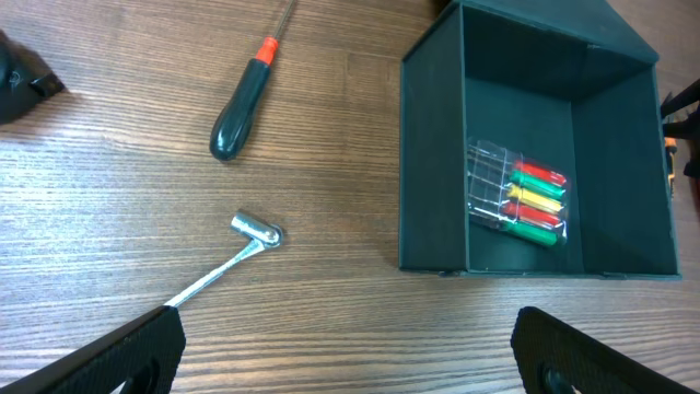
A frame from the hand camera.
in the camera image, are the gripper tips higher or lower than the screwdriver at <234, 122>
lower
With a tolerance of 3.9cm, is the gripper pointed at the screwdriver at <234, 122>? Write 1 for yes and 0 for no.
0
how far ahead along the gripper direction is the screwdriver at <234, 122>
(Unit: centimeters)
~16.1cm
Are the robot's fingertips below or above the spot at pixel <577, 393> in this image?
above
